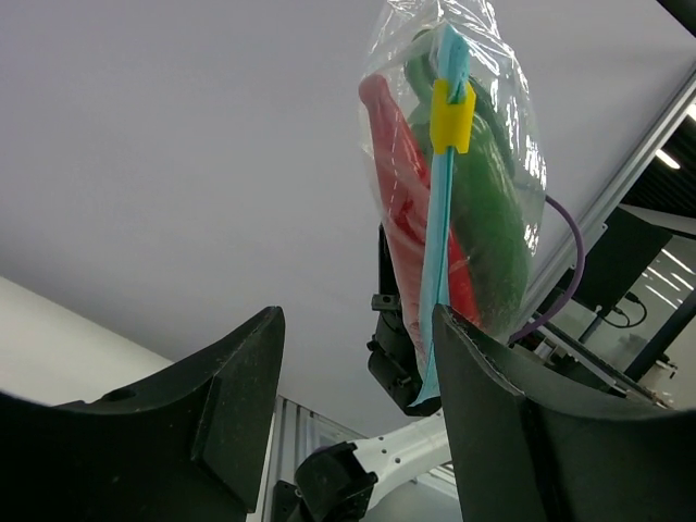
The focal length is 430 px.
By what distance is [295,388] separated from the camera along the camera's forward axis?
2.660ft

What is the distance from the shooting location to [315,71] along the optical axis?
0.658m

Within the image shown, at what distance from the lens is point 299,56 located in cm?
64.9

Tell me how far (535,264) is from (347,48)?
0.510m

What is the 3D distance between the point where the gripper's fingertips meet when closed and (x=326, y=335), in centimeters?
65.1

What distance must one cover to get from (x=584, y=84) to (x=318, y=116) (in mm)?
469

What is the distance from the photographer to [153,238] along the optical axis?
2.296 ft

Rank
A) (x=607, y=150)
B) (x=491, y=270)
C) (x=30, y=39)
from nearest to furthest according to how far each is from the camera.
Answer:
(x=491, y=270), (x=30, y=39), (x=607, y=150)

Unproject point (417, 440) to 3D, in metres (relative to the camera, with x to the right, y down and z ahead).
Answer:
(0.080, 0.227, 0.535)

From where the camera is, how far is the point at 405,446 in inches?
20.66

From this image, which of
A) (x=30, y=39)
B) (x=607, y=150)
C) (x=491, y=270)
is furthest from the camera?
(x=607, y=150)

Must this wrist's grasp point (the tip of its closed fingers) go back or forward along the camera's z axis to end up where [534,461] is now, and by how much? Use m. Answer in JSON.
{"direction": "back", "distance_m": 0.088}

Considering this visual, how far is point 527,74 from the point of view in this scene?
715mm

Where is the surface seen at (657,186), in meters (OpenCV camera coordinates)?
(2.677, -0.663, 3.701)

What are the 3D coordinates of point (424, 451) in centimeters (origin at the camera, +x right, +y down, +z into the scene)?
(8.9, 23.7, 52.8)

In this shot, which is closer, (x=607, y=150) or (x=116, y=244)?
(x=116, y=244)

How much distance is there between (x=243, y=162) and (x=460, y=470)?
0.648m

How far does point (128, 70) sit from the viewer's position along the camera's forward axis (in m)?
0.628

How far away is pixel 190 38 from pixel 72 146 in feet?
0.810

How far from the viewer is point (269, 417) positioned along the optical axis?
4.93 inches

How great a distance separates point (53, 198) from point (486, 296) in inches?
28.72

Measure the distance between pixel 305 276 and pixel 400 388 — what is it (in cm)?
37.4

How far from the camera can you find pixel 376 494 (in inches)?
19.10

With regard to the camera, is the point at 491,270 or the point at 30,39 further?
the point at 30,39

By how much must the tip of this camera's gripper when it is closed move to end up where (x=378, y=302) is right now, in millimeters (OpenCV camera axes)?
(18, 11, 163)

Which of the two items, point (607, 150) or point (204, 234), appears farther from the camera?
point (607, 150)

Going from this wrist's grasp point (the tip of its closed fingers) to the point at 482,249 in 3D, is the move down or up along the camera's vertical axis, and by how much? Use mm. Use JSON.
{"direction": "up", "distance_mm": 24}
